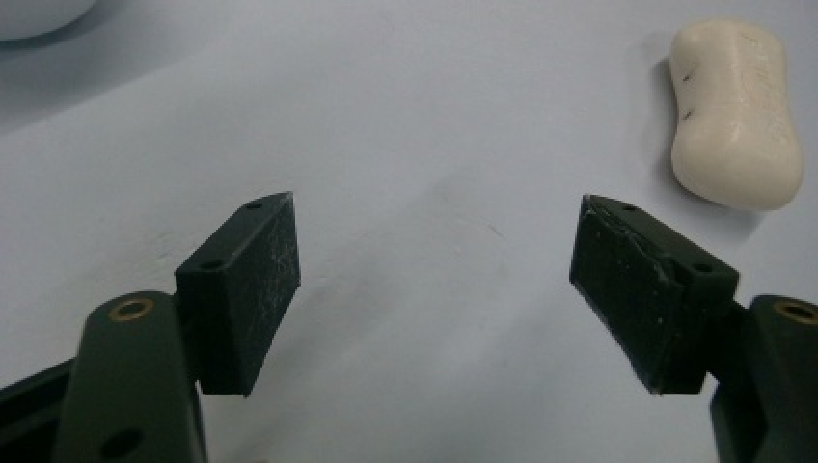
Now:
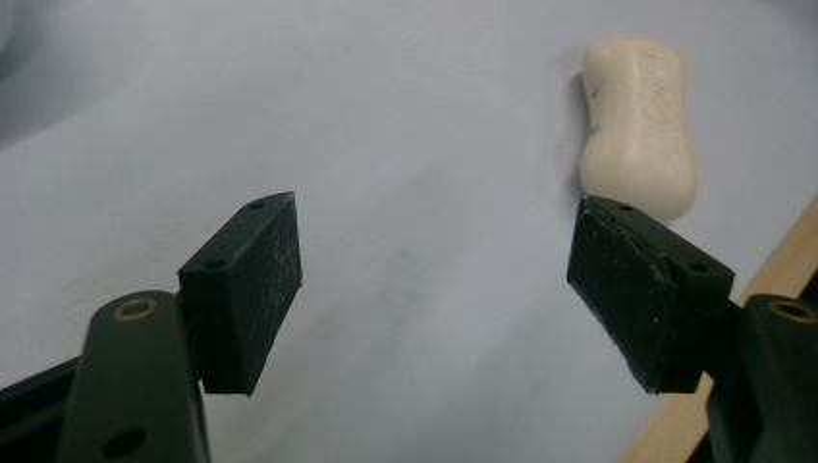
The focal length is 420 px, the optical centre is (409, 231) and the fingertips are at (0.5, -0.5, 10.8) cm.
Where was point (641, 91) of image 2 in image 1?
[744, 74]
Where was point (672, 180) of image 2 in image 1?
[779, 165]
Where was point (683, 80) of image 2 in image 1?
[785, 65]
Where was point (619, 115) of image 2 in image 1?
[718, 98]
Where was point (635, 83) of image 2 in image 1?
[737, 67]
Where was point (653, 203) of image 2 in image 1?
[756, 189]
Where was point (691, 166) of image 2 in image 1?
[798, 152]
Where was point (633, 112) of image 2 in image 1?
[737, 95]
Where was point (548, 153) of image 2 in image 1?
[635, 137]
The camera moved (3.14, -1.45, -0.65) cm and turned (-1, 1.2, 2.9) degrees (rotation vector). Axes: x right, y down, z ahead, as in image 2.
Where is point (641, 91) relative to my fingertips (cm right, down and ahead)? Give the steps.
Match in image 1: (744, 74)
Lens distortion: small
With the camera's turn undone = (744, 74) rotated by (1, -1.2, -2.9) degrees = (724, 52)
Parallax in x = 724 - 641 = 83 px
Pixels from centre = 724 - 409 = 315 px
Depth = (focal length * move right - pixels from centre * move ahead) / parallax = (420 * 3.14 - 315 * (-0.65)) / 83 = (1318.8 - (-204.75)) / 83 = 1523.55 / 83 = 18.4 cm
Right of the camera = (x - centre x) * depth / focal length = (641 - 409) * 18.4 / 420 = 10.2 cm
Down from the camera = (y - centre y) * depth / focal length = (91 - 231) * 18.4 / 420 = -6.1 cm
Offset = (right, down, depth) - fingertips = (10.2, -6.1, 18.4) - (0.5, -0.5, 10.8) = (9.7, -5.6, 7.6) cm
Is that point where the fingertips would close? no
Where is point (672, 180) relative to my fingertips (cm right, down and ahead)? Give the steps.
Match in image 1: (779, 165)
Lens distortion: small
With the camera's turn undone = (779, 165) rotated by (1, -1.2, -2.9) degrees = (761, 141)
Parallax in x = 761 - 672 = 89 px
Pixels from centre = 761 - 409 = 352 px
Depth = (focal length * move right - pixels from centre * move ahead) / parallax = (420 * 3.14 - 352 * (-0.65)) / 89 = (1318.8 - (-228.8)) / 89 = 1547.6 / 89 = 17.4 cm
Right of the camera = (x - centre x) * depth / focal length = (672 - 409) * 17.4 / 420 = 10.9 cm
Down from the camera = (y - centre y) * depth / focal length = (180 - 231) * 17.4 / 420 = -2.1 cm
Offset = (right, down, depth) - fingertips = (10.9, -2.1, 17.4) - (0.5, -0.5, 10.8) = (10.4, -1.6, 6.6) cm
Is that point where the fingertips would close? no
